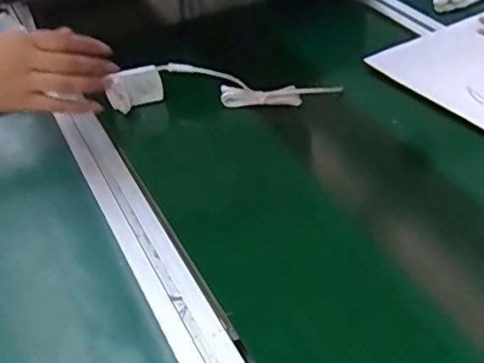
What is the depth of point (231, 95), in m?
0.633
